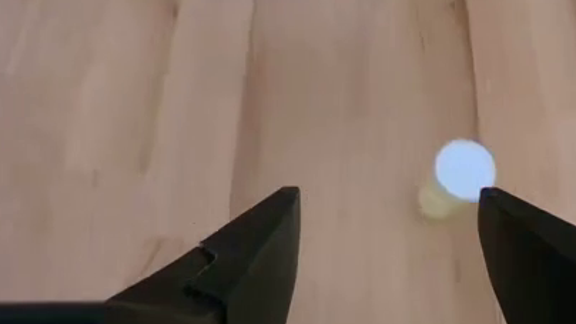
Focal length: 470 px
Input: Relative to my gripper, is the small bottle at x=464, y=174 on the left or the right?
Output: right
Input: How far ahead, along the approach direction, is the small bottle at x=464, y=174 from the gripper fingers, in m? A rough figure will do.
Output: 0.08 m
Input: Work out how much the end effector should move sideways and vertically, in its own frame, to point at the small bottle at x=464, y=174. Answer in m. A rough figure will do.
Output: 0.04 m to the right; 0.03 m down
